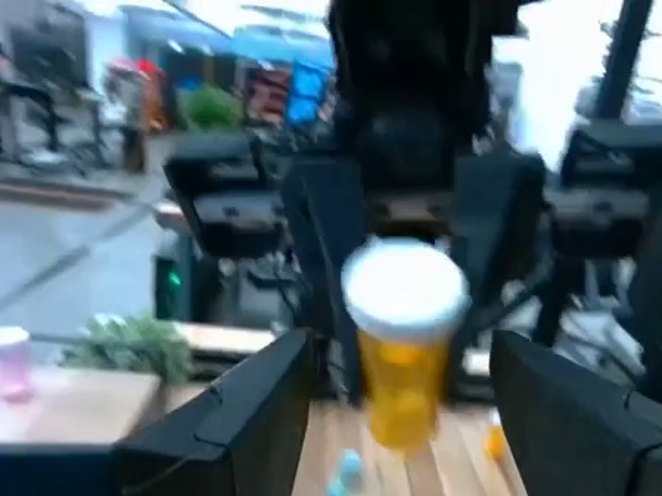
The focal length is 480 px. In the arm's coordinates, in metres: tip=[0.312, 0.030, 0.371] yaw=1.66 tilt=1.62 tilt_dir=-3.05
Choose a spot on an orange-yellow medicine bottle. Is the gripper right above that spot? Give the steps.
Orange-yellow medicine bottle: pixel (404, 288)
Going straight down, the gripper lands at: (411, 352)
Error right in the image ≈ -0.003 m
Error up in the image ≈ 0.005 m
Image right, in the arm's axes = (cos(yaw), sin(yaw)) = (cos(1.66), sin(1.66)) = (-0.089, 0.996)
Image up, in the arm's axes = (-sin(yaw), cos(yaw)) = (-0.996, -0.089)
Move = error right × image right + error up × image up = -0.003 × (-0.089, 0.996) + 0.005 × (-0.996, -0.089) = (-0.005, -0.003) m
Target = tip + move = (0.312, 0.030) + (-0.005, -0.003) = (0.307, 0.027) m
Length of the move = √((-0.005)² + (-0.003)²) = 0.006 m
Lined up (within 0.02 m)? 0.006 < 0.02, so yes
